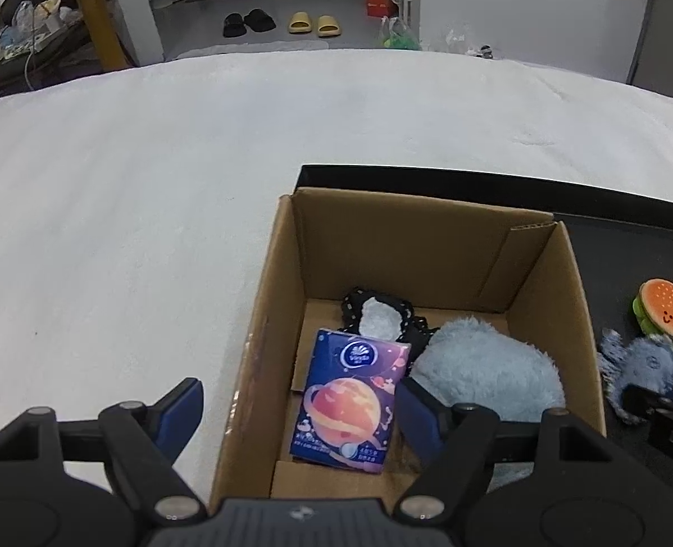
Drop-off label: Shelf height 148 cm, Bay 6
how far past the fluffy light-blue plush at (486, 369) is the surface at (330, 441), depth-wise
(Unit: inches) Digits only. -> 1.5
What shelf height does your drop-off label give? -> The label gives a shelf height of 148 cm.
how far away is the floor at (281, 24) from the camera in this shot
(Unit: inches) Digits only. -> 72.5
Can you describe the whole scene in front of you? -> I am looking down at an open cardboard box on a large white surface, with a printed pack, a fluffy light-blue item and a black-and-white item inside. To the right of the box, a toy burger and a small fuzzy grey-blue item sit on a black surface. In the background there are two pairs of slippers on a grey floor.
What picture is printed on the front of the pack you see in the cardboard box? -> It shows a pinkish-orange ringed planet against a dark blue and purple background.
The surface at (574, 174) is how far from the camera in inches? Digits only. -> 15.6
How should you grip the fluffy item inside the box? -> I should close my jaws gently around its soft body and lift it straight up so it clears the box walls.
